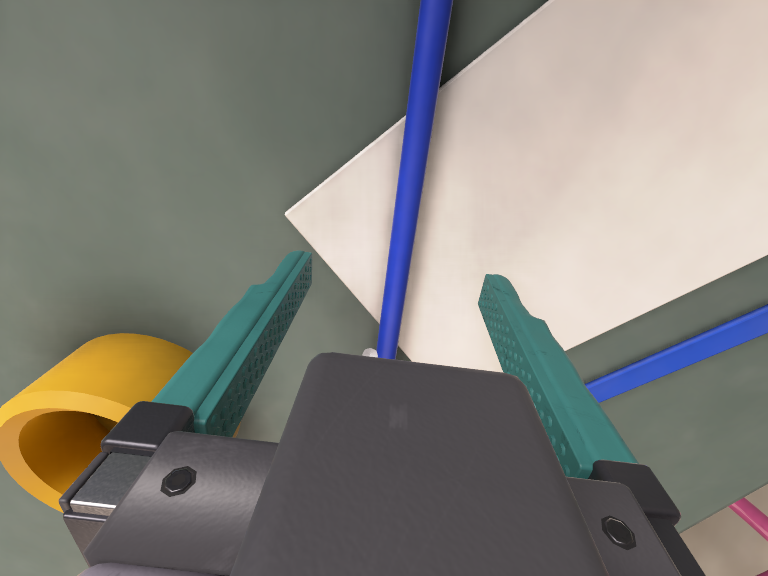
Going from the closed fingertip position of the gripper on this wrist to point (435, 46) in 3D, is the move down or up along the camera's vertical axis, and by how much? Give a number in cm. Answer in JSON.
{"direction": "up", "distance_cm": 8.7}

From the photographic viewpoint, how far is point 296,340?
0.218m

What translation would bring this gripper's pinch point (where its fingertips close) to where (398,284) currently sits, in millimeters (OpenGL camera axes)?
(1, -3, -12)

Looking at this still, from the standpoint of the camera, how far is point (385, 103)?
0.156 m

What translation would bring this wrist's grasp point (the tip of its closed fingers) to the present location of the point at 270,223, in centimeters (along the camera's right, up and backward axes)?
(-6.5, 2.9, -1.5)

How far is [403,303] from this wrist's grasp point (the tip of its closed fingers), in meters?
0.025

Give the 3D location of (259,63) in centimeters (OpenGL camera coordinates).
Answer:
(-5.3, 9.6, -15.1)

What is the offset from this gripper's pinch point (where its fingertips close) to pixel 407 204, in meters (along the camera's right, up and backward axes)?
(0.005, 0.034, 0.007)

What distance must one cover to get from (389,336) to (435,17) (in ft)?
0.471

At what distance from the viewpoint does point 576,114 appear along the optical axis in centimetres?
15.2

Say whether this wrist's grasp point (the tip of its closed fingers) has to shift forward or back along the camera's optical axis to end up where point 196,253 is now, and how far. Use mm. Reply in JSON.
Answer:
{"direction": "forward", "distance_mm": 25}

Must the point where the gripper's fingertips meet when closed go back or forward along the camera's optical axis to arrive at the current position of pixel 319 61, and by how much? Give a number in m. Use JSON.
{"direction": "back", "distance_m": 0.019}

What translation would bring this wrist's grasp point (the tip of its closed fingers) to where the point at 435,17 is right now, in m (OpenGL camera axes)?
(0.013, 0.095, 0.039)

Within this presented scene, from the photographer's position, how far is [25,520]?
0.329m

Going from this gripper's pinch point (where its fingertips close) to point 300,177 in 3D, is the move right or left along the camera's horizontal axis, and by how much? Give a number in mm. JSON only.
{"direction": "left", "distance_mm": 47}

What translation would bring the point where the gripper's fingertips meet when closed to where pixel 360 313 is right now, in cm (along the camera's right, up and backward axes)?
(-2.0, -1.9, -3.8)

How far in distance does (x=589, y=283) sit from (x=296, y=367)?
17.9 centimetres

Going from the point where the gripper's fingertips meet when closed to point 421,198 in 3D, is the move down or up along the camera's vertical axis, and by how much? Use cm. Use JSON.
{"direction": "up", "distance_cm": 3.9}

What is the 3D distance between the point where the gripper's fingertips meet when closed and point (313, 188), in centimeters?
6.1
